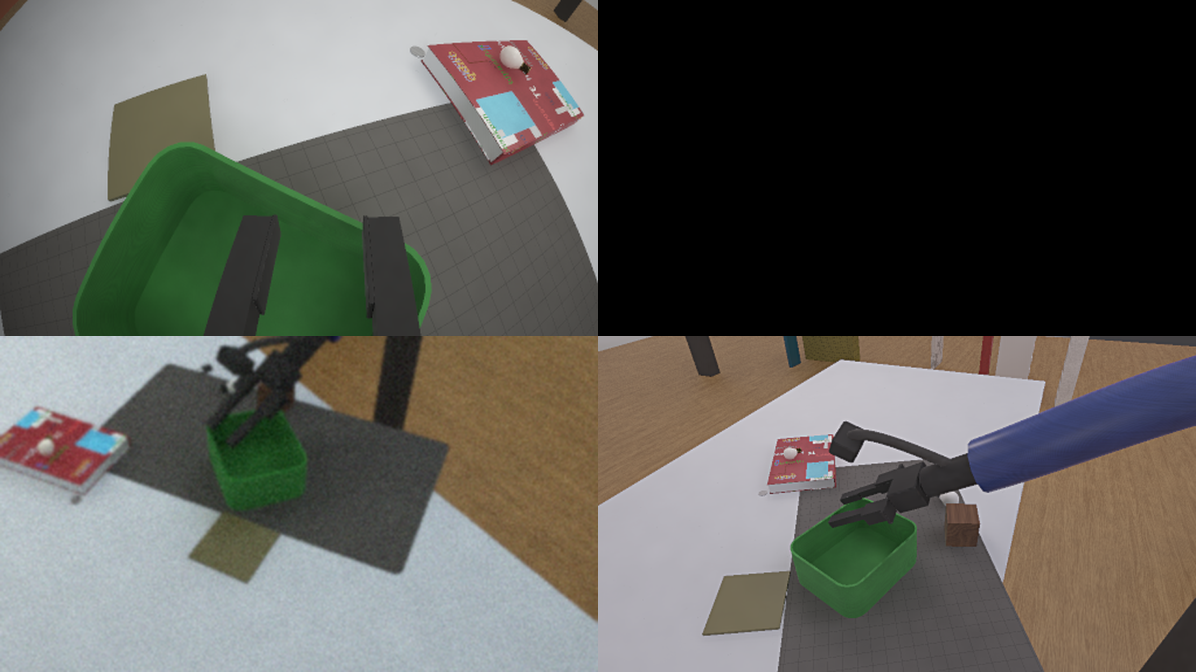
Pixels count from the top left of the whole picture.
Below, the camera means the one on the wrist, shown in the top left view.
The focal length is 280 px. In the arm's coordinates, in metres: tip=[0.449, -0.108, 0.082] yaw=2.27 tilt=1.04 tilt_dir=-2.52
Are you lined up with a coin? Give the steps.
Coin: at (416, 52)
Where the gripper would land if lowered straight down: (313, 252)
Gap right in the image ~ 0.104 m
Gap up in the image ~ 0.217 m
Image right, in the arm's axes = (cos(yaw), sin(yaw)) = (cos(2.27), sin(2.27)) = (-0.644, 0.765)
Image up, in the arm's axes = (-sin(yaw), cos(yaw)) = (-0.765, -0.644)
Move = gap right * image right + gap up * image up = 0.104 * (-0.644, 0.765) + 0.217 * (-0.765, -0.644) = (-0.233, -0.060) m
Goal = tip + move = (0.449, -0.108) + (-0.233, -0.060) = (0.216, -0.168) m
Length of the move = sqrt((-0.233)**2 + (-0.060)**2) = 0.241 m
Lined up (within 0.02 m)? 0.241 >= 0.02, so no
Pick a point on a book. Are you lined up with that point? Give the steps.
Book: at (502, 95)
Where the gripper would land if lowered straight down: (313, 252)
Gap right in the image ~ 0.184 m
Gap up in the image ~ 0.151 m
Image right, in the arm's axes = (cos(yaw), sin(yaw)) = (cos(2.27), sin(2.27)) = (-0.644, 0.765)
Image up, in the arm's axes = (-sin(yaw), cos(yaw)) = (-0.765, -0.644)
Move = gap right * image right + gap up * image up = 0.184 * (-0.644, 0.765) + 0.151 * (-0.765, -0.644) = (-0.234, 0.044) m
Goal = tip + move = (0.449, -0.108) + (-0.234, 0.044) = (0.215, -0.064) m
Length of the move = sqrt((-0.234)**2 + 0.044**2) = 0.238 m
Lined up (within 0.02 m)? 0.238 >= 0.02, so no
